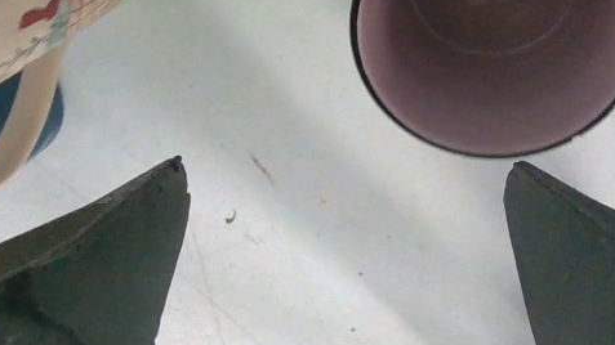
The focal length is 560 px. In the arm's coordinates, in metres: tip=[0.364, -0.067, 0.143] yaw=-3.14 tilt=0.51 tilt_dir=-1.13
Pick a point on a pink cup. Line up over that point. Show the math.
Pink cup: at (500, 14)
Going straight down, the gripper lands at: (377, 101)
Offset right in the image ≈ 0.041 m
Offset up in the image ≈ 0.011 m
Image right, in the arm's axes = (cos(yaw), sin(yaw)) = (cos(-3.14), sin(-3.14)) = (-1.000, -0.002)
Image up, in the arm's axes = (-sin(yaw), cos(yaw)) = (0.002, -1.000)
Move = offset right × image right + offset up × image up = 0.041 × (-1.000, -0.002) + 0.011 × (0.002, -1.000) = (-0.041, -0.011) m
New position = tip + move = (0.364, -0.067) + (-0.041, -0.011) = (0.323, -0.078) m
Length of the move = √((-0.041)² + (-0.011)²) = 0.042 m
Already lined up (within 0.02 m)? 0.042 ≥ 0.02, so no
